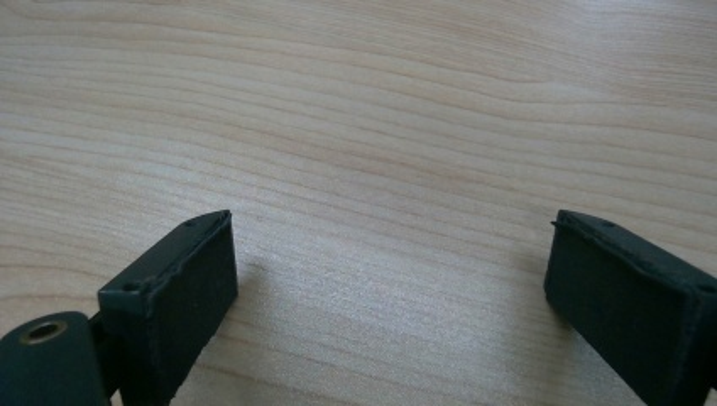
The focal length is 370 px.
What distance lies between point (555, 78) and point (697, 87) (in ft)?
0.17

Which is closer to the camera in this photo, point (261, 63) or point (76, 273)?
point (76, 273)

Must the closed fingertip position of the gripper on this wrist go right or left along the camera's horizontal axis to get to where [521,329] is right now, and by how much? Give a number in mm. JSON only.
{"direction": "right", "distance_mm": 35}

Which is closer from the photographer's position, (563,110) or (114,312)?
(114,312)

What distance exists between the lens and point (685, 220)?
0.11 metres

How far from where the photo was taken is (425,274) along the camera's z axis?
10.4cm

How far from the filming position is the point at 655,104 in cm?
13.1

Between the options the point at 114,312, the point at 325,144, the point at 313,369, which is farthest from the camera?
the point at 325,144

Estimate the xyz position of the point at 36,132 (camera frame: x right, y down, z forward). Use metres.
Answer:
(-0.114, -0.025, 0.130)

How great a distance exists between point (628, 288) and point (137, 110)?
15.3cm

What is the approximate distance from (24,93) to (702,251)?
0.23 metres

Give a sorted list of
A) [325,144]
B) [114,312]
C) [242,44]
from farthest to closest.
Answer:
[242,44] > [325,144] > [114,312]

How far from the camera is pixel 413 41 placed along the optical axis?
14.7cm

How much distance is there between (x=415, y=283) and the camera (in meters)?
0.10

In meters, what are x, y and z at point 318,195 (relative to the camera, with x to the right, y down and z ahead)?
(-0.012, -0.002, 0.116)

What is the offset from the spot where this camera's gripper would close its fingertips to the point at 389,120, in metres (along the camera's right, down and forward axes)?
(0.002, -0.035, 0.017)

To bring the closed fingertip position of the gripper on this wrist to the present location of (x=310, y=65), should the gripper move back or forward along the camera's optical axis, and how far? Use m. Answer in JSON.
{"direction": "forward", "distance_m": 0.030}

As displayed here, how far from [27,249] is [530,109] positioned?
0.17 m

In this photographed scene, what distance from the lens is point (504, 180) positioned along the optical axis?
0.12 meters

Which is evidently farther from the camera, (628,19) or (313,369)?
(628,19)

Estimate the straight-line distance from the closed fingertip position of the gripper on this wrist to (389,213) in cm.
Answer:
0.3

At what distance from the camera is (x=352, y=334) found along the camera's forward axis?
97 millimetres

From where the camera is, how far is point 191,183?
4.69 inches

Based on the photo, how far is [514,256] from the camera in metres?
0.11

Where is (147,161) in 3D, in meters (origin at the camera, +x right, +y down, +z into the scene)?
(-0.071, -0.014, 0.123)

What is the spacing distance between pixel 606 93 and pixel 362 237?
0.344 feet

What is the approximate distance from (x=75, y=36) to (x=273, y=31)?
0.08 m
